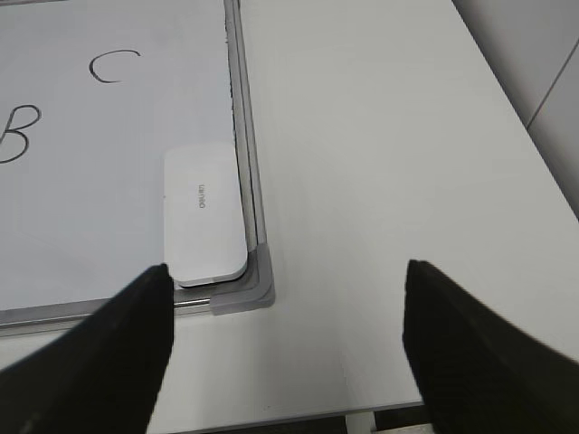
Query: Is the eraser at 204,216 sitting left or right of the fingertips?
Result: left
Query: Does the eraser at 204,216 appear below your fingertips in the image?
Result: no
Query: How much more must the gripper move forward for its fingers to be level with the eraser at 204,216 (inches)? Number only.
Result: 9
